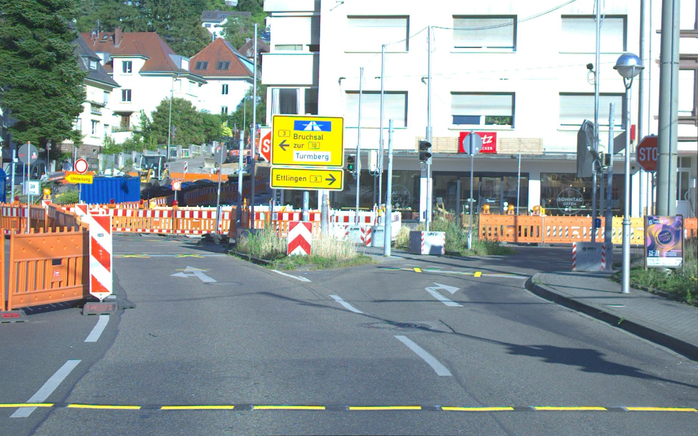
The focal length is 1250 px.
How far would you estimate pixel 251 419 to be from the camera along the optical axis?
8.60 m

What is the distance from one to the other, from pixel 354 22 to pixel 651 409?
41.5 meters

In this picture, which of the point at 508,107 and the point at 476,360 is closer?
the point at 476,360

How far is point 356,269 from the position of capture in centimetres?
2676

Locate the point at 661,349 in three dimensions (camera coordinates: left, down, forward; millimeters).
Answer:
(-3333, 1432, 13210)

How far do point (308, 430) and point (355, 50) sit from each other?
4207 centimetres

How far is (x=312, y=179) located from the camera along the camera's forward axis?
29.1 m

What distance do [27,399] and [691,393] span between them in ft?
17.2

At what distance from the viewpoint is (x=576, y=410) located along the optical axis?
30.1ft

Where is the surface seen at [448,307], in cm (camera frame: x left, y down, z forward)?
(-146, 134, 1786)

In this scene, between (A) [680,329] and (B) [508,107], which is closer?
(A) [680,329]

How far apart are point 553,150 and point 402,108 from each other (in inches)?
251

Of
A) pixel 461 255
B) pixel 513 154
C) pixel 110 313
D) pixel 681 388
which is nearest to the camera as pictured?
pixel 681 388

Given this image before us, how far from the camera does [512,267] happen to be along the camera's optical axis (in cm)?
2823

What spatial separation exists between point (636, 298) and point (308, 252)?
970cm

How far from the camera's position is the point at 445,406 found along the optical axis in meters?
9.34

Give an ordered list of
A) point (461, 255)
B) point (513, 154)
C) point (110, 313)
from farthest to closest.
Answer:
1. point (513, 154)
2. point (461, 255)
3. point (110, 313)

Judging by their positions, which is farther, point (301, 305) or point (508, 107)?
point (508, 107)

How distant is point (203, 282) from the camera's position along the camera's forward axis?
2204 cm

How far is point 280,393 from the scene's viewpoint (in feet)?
31.8

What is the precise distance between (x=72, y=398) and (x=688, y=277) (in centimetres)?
1417

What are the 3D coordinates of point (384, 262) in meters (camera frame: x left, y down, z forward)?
(-0.86, 1.13, 28.77)

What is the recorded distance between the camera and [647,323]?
14.9 meters
